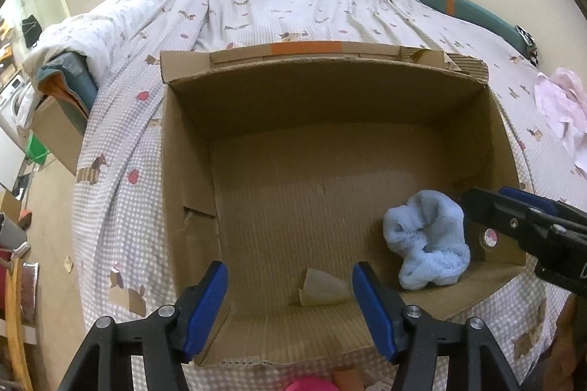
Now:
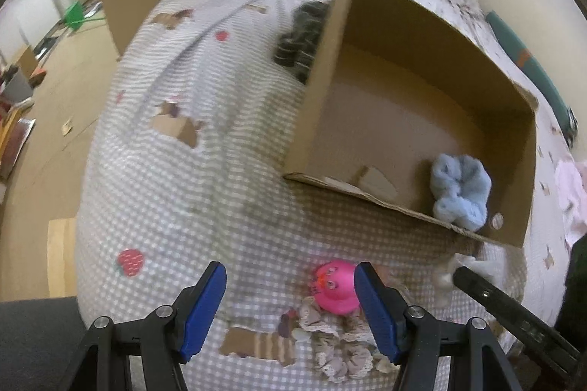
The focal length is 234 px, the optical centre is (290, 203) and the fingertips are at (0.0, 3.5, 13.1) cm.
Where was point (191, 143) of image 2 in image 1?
[141, 313]
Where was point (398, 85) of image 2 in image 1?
[306, 152]
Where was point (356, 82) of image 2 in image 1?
[255, 181]
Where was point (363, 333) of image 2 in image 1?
out of view
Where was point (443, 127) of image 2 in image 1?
[385, 166]
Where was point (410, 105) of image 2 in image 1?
[332, 167]
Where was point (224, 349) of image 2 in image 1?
out of view
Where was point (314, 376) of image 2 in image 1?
out of view
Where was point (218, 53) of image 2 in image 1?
[134, 201]
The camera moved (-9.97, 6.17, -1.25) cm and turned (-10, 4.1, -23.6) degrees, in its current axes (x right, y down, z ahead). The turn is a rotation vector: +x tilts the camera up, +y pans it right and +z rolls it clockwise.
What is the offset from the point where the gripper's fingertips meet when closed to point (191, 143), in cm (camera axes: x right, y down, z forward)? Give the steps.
Match in image 1: (141, 313)
Lens distortion: too large to triangulate
Estimated depth ≈ 19.6 cm
Right of the camera ≈ -9.0 cm
Down from the camera ≈ -5.5 cm
From the fingertips = (right, down, depth) - fingertips = (-9.0, -5.5, 19.6) - (0.0, 3.5, 13.1) = (-9.0, -9.0, 6.5) cm
Would the fingertips close on that exact spot? no
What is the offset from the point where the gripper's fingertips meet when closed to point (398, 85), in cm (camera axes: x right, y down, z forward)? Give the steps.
Match in image 1: (306, 152)
Lens distortion: too large to triangulate
Estimated depth ≈ 23.3 cm
Right of the camera ≈ 13.0 cm
Down from the camera ≈ -14.2 cm
From the fingertips = (right, down, depth) - fingertips = (13.0, -14.2, 23.3) - (0.0, 3.5, 13.1) = (13.0, -17.7, 10.2) cm
Would the fingertips close on that exact spot? no
